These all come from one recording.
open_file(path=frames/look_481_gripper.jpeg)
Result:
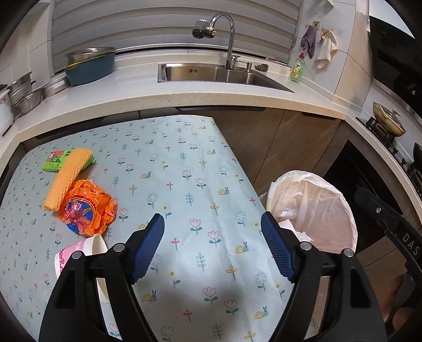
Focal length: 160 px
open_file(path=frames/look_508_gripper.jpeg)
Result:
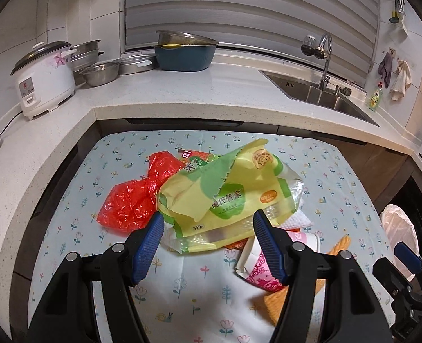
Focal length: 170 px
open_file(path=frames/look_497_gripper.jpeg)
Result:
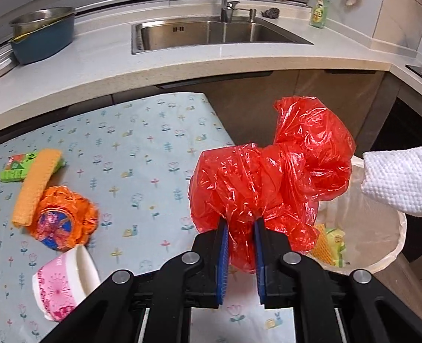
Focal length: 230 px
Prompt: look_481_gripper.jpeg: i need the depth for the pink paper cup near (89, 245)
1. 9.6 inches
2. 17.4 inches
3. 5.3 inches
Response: 3.

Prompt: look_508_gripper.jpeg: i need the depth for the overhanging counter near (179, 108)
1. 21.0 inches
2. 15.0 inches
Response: 2.

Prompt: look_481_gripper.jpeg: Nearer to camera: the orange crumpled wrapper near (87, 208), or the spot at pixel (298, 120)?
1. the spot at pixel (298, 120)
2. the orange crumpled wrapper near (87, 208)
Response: 2.

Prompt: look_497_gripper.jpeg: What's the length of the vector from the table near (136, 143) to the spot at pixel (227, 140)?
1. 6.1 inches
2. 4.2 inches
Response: 1.

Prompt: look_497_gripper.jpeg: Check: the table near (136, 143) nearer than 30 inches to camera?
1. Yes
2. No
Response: 1.

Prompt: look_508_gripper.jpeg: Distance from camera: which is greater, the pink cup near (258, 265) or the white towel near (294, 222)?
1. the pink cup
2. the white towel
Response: 2.

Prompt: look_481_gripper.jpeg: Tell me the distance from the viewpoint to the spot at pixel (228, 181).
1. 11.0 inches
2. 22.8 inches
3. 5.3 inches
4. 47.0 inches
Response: 1.

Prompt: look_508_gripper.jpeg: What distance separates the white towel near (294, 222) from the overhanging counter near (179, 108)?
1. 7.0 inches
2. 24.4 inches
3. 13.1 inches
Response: 3.

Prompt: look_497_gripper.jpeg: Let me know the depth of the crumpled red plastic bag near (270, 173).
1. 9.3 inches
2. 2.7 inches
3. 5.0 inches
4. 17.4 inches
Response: 3.

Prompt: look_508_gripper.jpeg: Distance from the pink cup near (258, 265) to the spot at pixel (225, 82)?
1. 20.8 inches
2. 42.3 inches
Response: 1.

